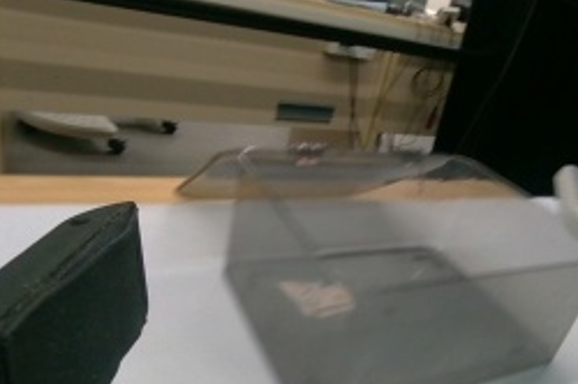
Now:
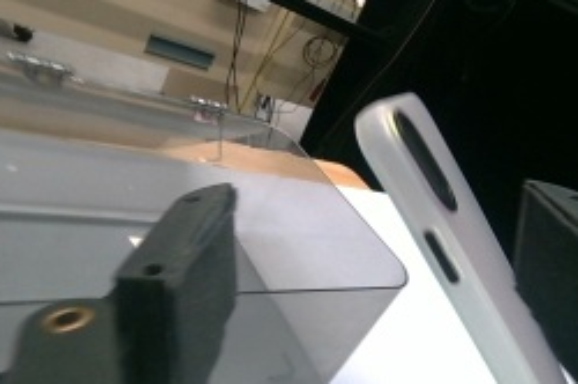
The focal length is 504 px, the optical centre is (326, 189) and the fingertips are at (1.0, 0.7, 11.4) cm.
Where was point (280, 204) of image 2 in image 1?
[473, 221]
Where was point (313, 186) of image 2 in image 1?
[502, 199]
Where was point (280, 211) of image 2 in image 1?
[474, 226]
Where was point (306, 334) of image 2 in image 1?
[523, 314]
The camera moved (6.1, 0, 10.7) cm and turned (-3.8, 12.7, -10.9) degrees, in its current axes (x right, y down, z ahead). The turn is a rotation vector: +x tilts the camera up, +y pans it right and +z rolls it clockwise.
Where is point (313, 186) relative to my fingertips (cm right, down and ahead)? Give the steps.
In image 1: (502, 199)
Lens distortion: small
Corrected for the turn = (502, 199) rotated by (3.8, -12.7, 10.9) degrees = (383, 187)
Parallax in x = 383 - 313 = 70 px
Pixels from centre = 383 - 326 = 57 px
Depth = (focal length * move right - pixels from centre * move ahead) / parallax = (504 * 6.1 - 57 * 10.7) / 70 = (3074.4 - 609.9) / 70 = 2464.5 / 70 = 35.2 cm
Right of the camera = (x - centre x) * depth / focal length = (313 - 326) * 35.2 / 504 = -0.9 cm
Down from the camera = (y - centre y) * depth / focal length = (186 - 189) * 35.2 / 504 = -0.2 cm
Offset = (right, down, depth) - fingertips = (-0.9, -0.2, 35.2) - (1.0, 0.7, 11.4) = (-1.9, -0.9, 23.8) cm
Between the fingers? no
